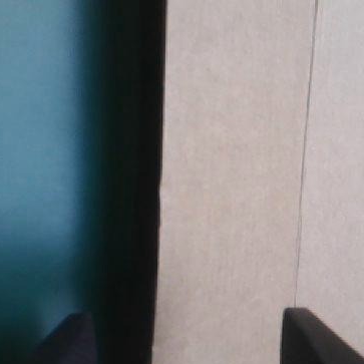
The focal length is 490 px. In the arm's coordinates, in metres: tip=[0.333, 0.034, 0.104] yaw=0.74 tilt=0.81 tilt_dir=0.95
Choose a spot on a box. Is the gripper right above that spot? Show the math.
Box: at (268, 201)
Spot straight below the gripper: (105, 310)
Error right in the picture ~ 0.078 m
Error up in the picture ~ 0.020 m
Picture right, in the arm's axes = (cos(yaw), sin(yaw)) = (cos(0.74), sin(0.74)) = (0.738, 0.674)
Picture up, in the arm's axes = (-sin(yaw), cos(yaw)) = (-0.674, 0.738)
Move = error right * picture right + error up * picture up = 0.078 * (0.738, 0.674) + 0.020 * (-0.674, 0.738) = (0.044, 0.067) m
Target = tip + move = (0.333, 0.034) + (0.044, 0.067) = (0.377, 0.101) m
Distance to move = sqrt(0.044**2 + 0.067**2) = 0.080 m
Lined up (within 0.02 m)? 0.080 >= 0.02, so no
